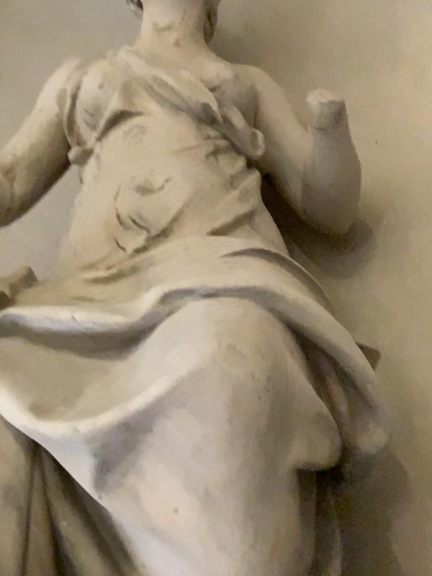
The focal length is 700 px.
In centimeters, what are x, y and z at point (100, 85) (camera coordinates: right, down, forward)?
(-36, -63, 218)

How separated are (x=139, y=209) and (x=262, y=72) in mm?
1301

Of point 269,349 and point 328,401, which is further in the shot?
point 328,401

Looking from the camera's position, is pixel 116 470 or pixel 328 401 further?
pixel 328 401

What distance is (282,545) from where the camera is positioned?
46.5 inches

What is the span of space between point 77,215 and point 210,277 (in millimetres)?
802

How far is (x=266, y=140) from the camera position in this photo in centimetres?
229

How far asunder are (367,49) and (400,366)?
1275 mm

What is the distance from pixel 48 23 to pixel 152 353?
2.52 metres

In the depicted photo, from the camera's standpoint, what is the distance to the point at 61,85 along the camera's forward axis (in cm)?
234

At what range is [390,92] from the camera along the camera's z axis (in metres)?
2.61

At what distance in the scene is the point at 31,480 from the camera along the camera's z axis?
4.14 ft

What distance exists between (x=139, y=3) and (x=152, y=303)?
168 cm

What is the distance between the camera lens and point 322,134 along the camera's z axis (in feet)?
6.78

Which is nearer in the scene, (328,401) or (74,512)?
(74,512)

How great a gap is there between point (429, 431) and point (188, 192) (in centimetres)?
102

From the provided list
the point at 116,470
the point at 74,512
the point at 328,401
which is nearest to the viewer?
the point at 116,470

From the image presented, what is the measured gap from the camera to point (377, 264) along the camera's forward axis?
7.92 ft

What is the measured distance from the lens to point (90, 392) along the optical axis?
122 centimetres

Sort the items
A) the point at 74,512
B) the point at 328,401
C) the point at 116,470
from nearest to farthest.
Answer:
1. the point at 116,470
2. the point at 74,512
3. the point at 328,401

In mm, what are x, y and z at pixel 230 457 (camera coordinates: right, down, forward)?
(23, 267, 1102)

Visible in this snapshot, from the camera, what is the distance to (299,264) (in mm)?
2158

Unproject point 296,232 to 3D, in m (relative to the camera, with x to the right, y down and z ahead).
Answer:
(0.28, -0.20, 2.50)
